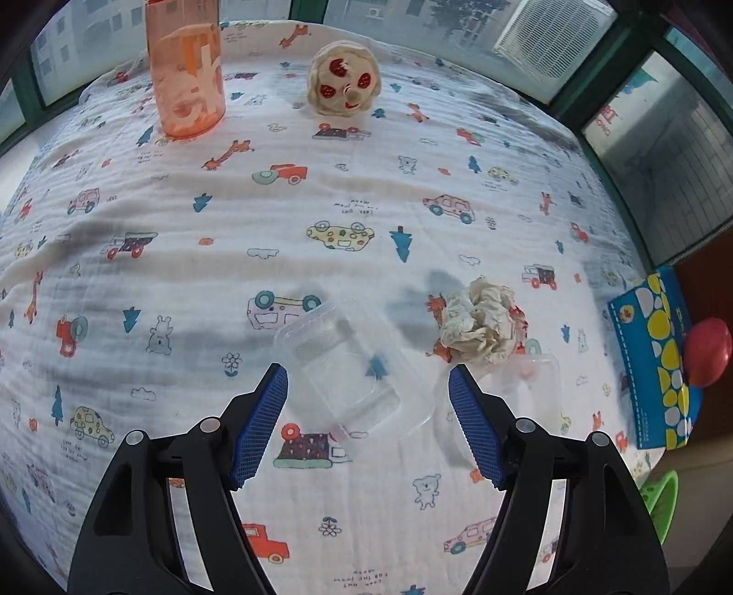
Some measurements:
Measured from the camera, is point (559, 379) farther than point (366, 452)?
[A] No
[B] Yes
B
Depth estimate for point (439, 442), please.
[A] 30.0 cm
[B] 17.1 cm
B
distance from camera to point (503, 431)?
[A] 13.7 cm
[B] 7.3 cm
B
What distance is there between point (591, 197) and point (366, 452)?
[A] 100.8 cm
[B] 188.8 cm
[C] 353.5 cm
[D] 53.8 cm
D
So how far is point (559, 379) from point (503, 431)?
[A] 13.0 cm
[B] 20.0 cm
B
